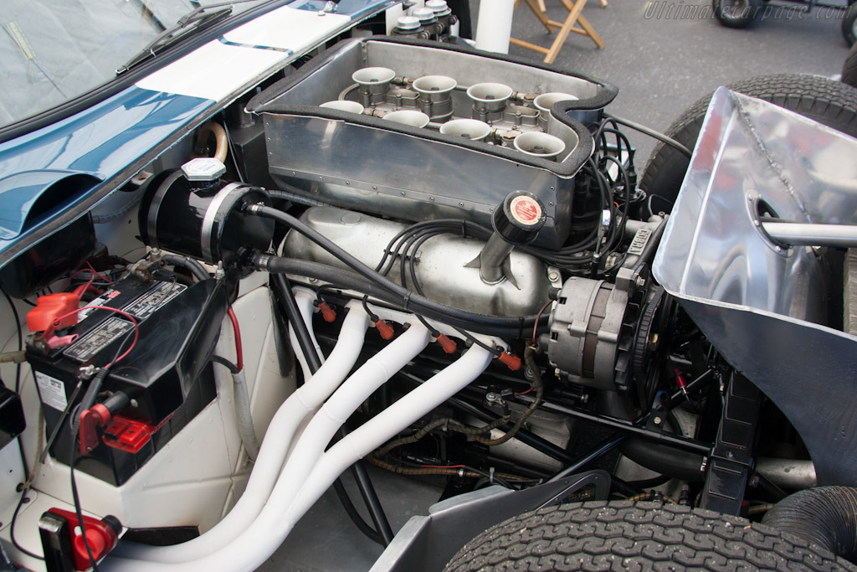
est. length of the car battery ... 1 ft
the radiator hose near column 652, row 450 distance from viewpoint ... 5 ft
